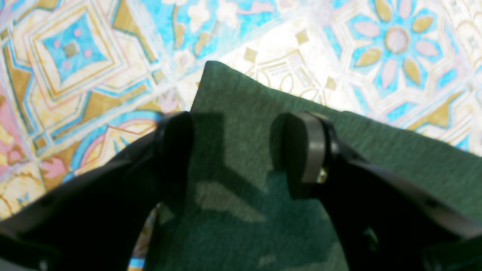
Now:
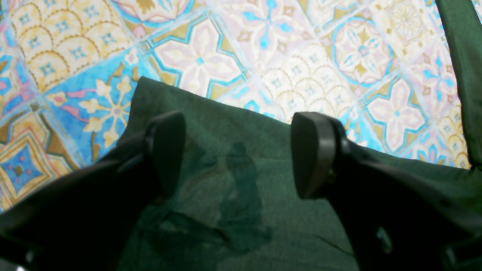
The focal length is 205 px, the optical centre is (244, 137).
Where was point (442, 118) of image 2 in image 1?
out of view
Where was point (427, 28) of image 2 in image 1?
out of view
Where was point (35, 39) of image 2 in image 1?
out of view
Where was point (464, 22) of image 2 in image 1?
out of view
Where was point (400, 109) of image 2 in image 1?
out of view
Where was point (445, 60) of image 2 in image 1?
out of view
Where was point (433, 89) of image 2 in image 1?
out of view
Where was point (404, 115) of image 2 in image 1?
out of view
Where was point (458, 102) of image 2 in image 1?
out of view
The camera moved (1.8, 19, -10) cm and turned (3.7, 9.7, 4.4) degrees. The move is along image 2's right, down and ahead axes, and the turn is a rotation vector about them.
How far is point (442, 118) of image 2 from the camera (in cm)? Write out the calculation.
Match in image 1: out of view, so can't triangulate
Estimated depth ≈ 27.5 cm
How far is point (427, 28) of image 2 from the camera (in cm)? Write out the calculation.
Match in image 1: out of view, so can't triangulate
Estimated depth ≈ 28.2 cm
